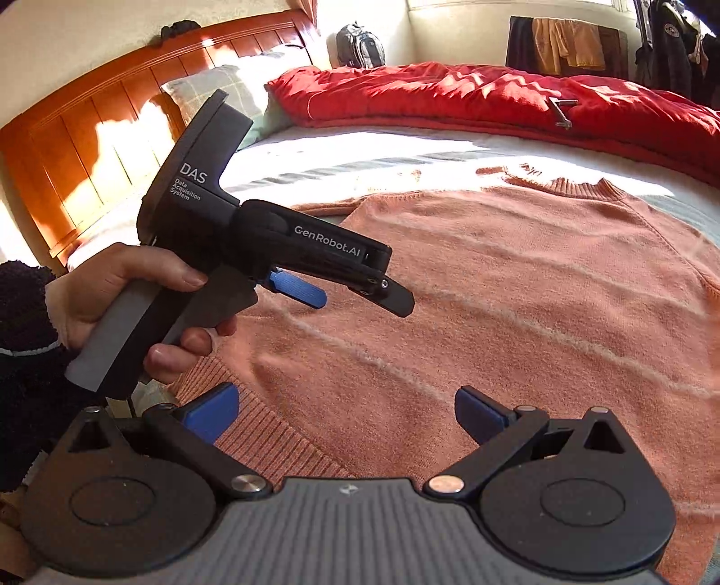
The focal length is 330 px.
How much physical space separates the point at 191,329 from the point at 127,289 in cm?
4.7

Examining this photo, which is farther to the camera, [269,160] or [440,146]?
[269,160]

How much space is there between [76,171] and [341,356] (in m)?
1.13

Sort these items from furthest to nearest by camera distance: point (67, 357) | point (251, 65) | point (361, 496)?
point (251, 65), point (67, 357), point (361, 496)

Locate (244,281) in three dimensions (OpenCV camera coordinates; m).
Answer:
(-0.066, -0.017, 0.207)

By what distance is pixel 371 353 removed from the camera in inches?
10.19

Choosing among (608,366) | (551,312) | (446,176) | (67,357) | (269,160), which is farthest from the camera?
(269,160)

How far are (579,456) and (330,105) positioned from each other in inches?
44.50

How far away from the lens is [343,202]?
1.579 feet

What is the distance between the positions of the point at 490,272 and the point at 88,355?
32.0 cm

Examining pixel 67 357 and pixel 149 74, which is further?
pixel 149 74

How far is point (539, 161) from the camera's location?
48.1 cm

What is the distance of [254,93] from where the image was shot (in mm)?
1029

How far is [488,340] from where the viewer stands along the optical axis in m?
0.24

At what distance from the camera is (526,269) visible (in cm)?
28.1

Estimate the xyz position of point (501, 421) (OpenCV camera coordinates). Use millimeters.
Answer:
(47, 34, 90)

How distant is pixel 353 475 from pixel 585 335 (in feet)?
0.66

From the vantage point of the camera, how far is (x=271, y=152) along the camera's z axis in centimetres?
88.4

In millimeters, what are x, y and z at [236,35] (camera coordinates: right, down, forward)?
(-475, -1161, 1012)

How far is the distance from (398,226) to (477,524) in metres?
0.37

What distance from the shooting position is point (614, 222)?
12.11 inches

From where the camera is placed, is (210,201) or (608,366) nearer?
(210,201)

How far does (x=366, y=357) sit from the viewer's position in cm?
25.7
